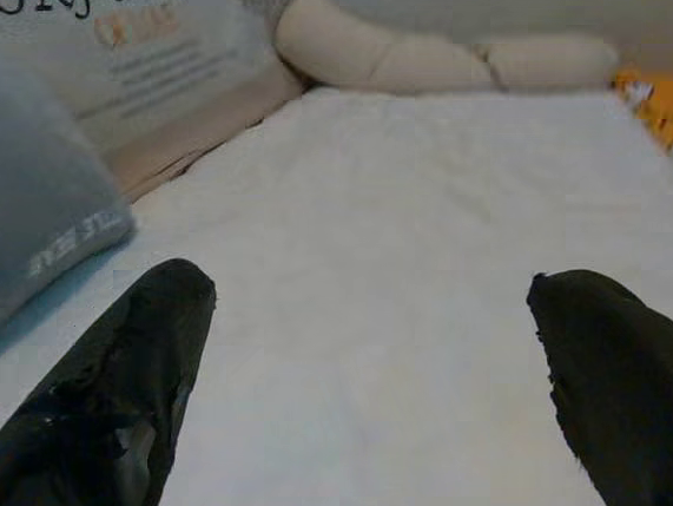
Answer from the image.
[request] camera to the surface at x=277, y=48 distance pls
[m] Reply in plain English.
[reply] The depth of the surface at x=277, y=48 is 1.046m.
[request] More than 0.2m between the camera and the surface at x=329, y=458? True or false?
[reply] True
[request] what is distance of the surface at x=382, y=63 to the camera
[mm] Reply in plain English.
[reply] The surface at x=382, y=63 has a depth from the camera of 1018mm.
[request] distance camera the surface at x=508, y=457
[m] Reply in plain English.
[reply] Looking through the camera, the surface at x=508, y=457 is about 0.305m away.
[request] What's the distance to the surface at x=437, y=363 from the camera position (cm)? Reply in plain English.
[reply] The surface at x=437, y=363 appears at a camera distance of 37.4cm.
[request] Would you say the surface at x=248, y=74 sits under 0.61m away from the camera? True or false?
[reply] False
